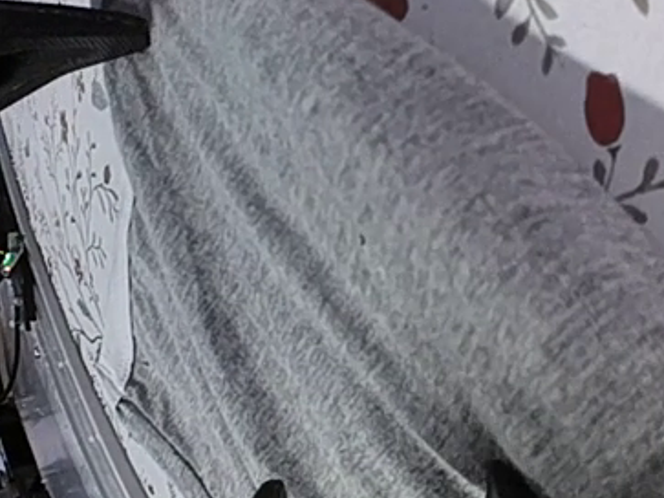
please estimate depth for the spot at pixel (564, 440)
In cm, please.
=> 7.3
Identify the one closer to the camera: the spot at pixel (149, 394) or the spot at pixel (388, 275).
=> spot at pixel (388, 275)
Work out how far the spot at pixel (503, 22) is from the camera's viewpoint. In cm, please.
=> 8.3
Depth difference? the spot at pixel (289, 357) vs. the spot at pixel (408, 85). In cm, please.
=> 4.5
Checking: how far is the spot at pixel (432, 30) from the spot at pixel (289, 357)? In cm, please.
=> 7.5
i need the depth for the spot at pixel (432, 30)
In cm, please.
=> 9.4
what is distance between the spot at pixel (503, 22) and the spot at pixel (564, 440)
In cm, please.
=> 5.8
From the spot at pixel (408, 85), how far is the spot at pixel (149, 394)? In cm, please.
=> 19.5
